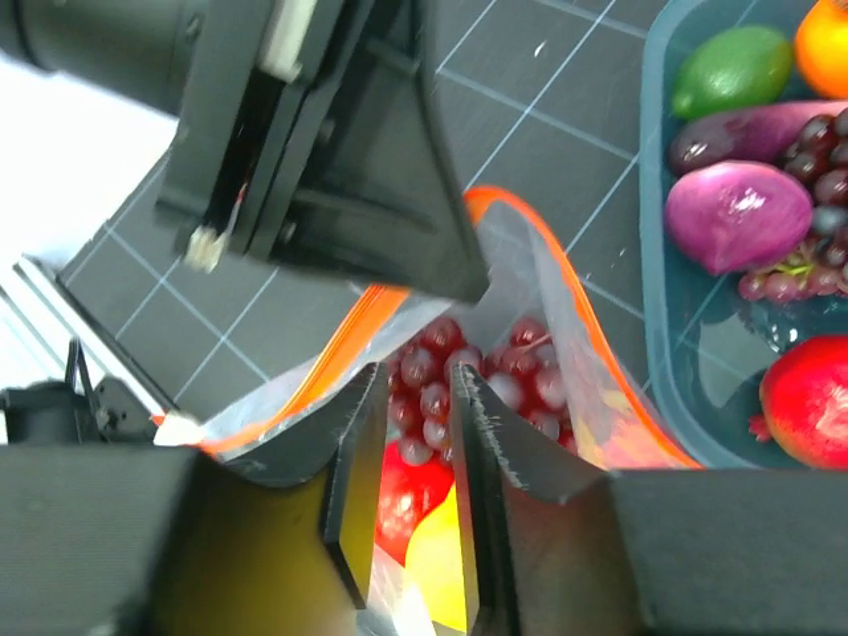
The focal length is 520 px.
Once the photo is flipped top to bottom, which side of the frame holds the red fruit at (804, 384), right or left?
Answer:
right
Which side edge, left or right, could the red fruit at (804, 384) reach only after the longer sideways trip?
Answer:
left
